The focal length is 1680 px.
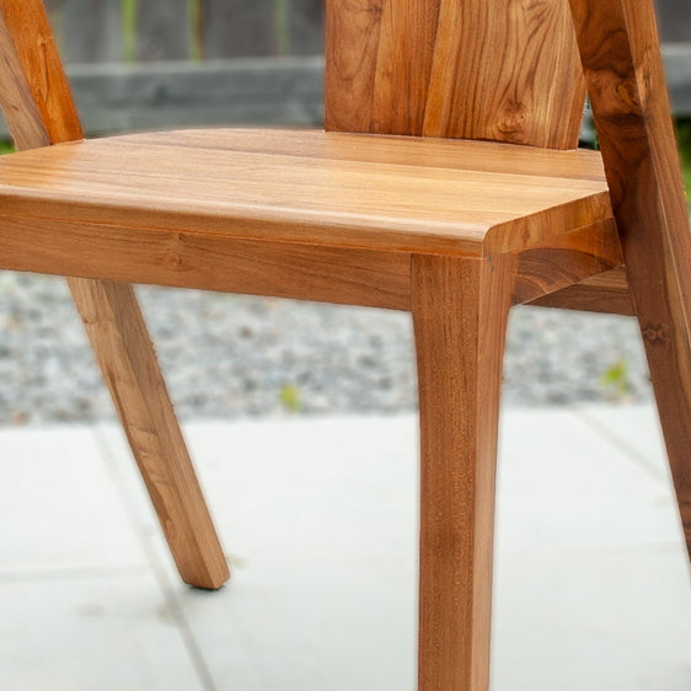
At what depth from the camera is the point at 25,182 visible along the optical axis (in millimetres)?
1208

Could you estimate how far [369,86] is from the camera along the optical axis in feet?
5.31

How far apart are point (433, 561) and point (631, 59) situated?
1.27 ft

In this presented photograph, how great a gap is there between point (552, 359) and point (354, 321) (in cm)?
46

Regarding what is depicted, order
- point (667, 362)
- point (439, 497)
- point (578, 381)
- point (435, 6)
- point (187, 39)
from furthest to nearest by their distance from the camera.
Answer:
point (187, 39), point (578, 381), point (435, 6), point (667, 362), point (439, 497)

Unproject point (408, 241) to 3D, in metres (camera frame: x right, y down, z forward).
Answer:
(0.04, -0.07, 1.06)

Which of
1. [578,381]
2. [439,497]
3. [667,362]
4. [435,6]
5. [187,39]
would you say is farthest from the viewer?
[187,39]

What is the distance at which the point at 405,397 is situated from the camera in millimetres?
2692

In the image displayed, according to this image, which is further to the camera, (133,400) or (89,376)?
(89,376)

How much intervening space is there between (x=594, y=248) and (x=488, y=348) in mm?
211

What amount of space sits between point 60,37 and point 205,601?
2739 millimetres

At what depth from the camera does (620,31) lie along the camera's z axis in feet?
3.86

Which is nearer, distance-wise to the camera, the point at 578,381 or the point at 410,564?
the point at 410,564

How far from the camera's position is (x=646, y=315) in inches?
51.8

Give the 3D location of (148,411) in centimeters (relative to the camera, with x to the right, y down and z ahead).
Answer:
(-18, 6, 156)

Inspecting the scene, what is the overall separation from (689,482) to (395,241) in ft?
1.49

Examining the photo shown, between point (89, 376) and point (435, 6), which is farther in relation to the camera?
point (89, 376)

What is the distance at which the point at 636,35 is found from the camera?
1.20m

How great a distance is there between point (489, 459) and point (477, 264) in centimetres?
14

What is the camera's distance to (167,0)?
4144 mm

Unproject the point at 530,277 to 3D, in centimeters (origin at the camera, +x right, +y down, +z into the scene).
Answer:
(13, -5, 117)

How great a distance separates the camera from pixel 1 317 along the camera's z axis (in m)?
3.19

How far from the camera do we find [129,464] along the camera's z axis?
2171 mm
